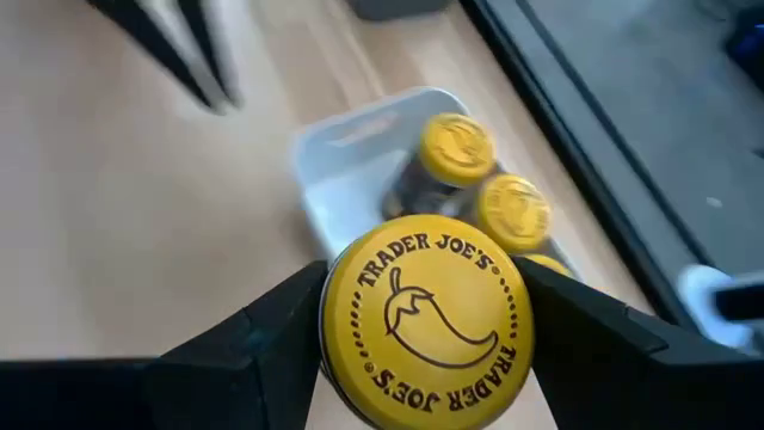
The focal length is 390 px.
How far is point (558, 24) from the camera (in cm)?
189.5
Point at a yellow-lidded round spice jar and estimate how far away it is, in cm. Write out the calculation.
Location: (510, 215)
Edges: (482, 187), (544, 238)
Span in pixels = √((544 - 482)² + (238 - 187)²) = 80 px
Actual span ≈ 4.8 cm
Distance from the camera = focal length · actual span / span in pixels = 390 · 4.8 / 80 = 23.4 cm
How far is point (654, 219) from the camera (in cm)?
157.1
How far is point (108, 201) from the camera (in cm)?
28.4
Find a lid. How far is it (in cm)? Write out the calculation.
Location: (427, 320)
Edges: (321, 321), (531, 321)
Span in pixels = 531 - 321 = 210 px
Actual span ≈ 4.6 cm
Distance from the camera = focal length · actual span / span in pixels = 390 · 4.6 / 210 = 8.5 cm
